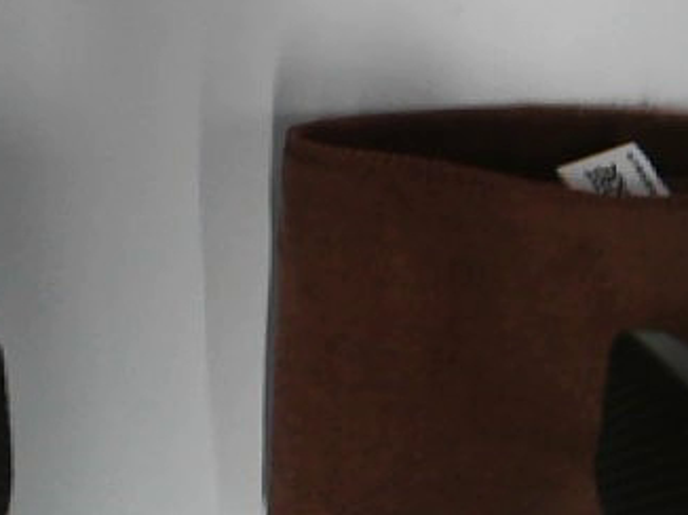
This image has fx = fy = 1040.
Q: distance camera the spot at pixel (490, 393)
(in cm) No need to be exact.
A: 26 cm
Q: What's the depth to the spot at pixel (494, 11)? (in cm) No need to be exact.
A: 29 cm
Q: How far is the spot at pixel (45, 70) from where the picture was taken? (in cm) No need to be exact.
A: 26 cm
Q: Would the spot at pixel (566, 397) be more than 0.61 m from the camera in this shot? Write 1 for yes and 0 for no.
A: 0
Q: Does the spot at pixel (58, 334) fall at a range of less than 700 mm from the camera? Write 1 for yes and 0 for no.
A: 1
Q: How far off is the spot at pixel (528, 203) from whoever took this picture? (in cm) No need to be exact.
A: 26 cm
